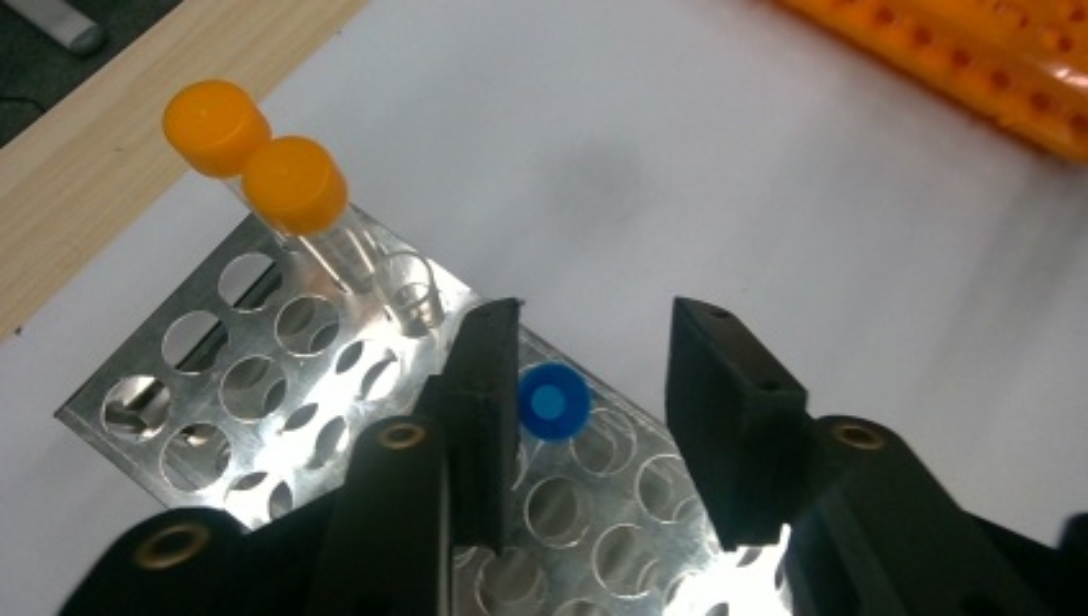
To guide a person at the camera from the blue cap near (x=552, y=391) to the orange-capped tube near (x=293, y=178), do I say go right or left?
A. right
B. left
B
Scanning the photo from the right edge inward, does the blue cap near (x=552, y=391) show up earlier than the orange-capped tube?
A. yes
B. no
A
